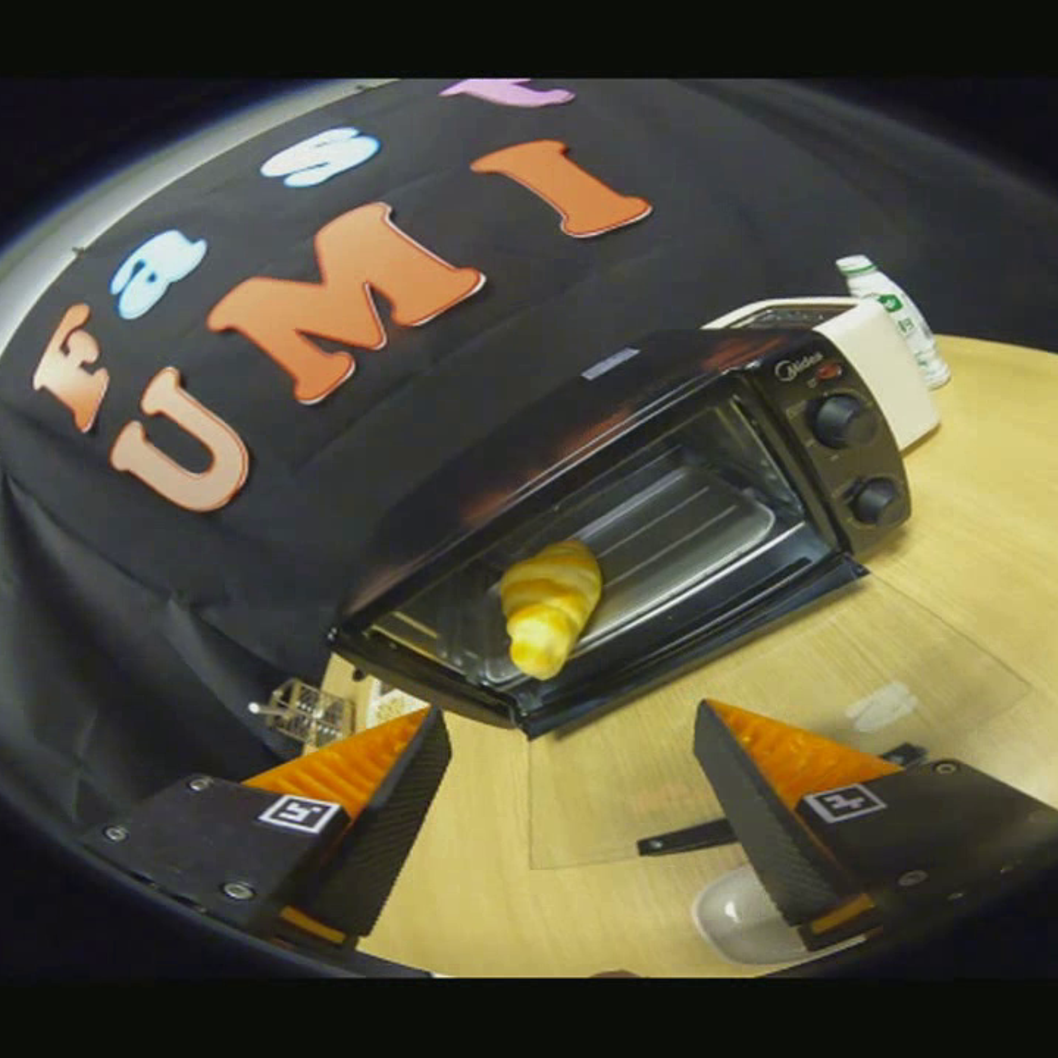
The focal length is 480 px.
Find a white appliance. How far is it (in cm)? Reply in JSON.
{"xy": [888, 368], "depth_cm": 28.4}
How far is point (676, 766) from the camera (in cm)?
26.6
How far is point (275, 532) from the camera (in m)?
0.820
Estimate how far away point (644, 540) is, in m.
0.376
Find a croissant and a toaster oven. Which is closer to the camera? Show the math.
Croissant: pixel (550, 603), depth ≈ 32.8 cm
Toaster oven: pixel (641, 516), depth ≈ 40.1 cm
Comparison: 32.8 < 40.1
Answer: croissant
